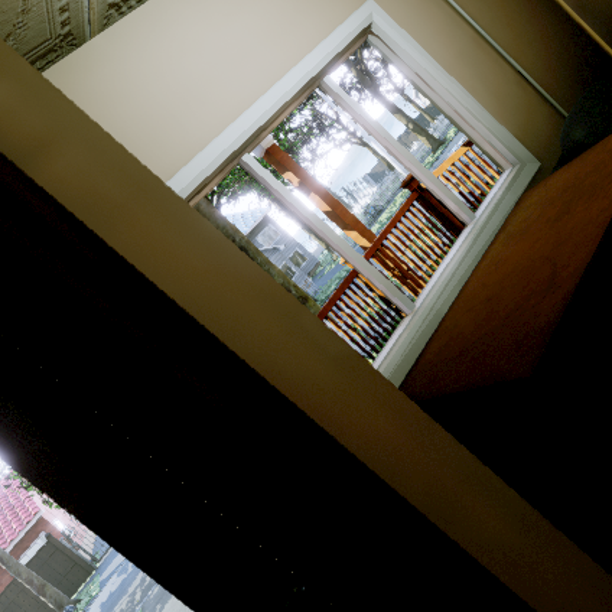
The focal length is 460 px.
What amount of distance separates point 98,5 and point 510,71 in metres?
2.48

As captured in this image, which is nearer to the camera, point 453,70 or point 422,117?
point 453,70

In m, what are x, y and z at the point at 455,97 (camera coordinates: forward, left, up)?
(3.01, -0.85, 1.19)

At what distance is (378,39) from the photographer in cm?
298

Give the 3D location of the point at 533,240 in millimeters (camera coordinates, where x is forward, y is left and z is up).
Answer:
(1957, -871, 236)

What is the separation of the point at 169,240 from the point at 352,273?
4.06 m

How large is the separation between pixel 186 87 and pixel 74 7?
53 cm

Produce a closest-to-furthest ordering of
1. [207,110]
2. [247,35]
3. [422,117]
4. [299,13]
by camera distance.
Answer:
[207,110] → [247,35] → [299,13] → [422,117]

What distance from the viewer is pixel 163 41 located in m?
2.32

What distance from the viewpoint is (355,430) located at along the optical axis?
77 centimetres

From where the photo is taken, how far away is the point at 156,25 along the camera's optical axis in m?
2.34

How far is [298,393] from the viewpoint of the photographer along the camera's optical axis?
76 cm

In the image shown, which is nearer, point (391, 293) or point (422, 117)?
point (391, 293)

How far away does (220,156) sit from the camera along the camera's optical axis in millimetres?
2224

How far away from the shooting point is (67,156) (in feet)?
2.41

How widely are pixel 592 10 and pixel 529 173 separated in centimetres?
156

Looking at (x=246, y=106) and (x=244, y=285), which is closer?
(x=244, y=285)

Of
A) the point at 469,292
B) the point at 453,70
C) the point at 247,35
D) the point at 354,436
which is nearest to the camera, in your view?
the point at 354,436

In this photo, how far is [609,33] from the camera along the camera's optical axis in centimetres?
376

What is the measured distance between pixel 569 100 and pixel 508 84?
0.50 meters

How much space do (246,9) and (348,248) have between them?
54.0 inches

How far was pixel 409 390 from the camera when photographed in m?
1.79

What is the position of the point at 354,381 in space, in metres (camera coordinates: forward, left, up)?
(0.80, -0.08, -0.14)
